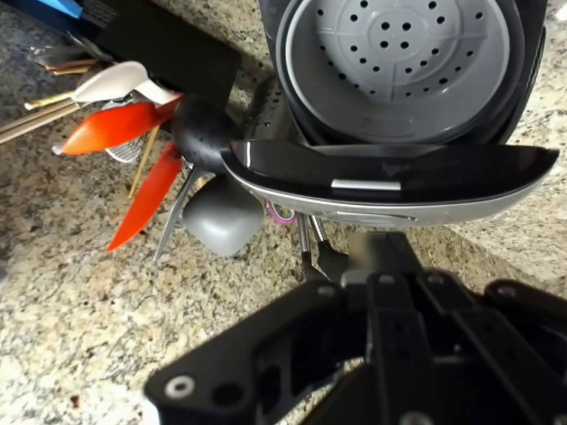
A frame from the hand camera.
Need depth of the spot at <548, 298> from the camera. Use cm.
It's roughly 11.4 cm from the lens.
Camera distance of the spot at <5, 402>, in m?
The depth is 0.411 m.
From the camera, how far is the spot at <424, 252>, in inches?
Roughly 30.4 in from the viewpoint.
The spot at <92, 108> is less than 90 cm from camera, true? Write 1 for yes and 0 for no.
1
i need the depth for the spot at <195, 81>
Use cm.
It's 53.2 cm away.
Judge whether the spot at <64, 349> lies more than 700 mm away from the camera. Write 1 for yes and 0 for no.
0
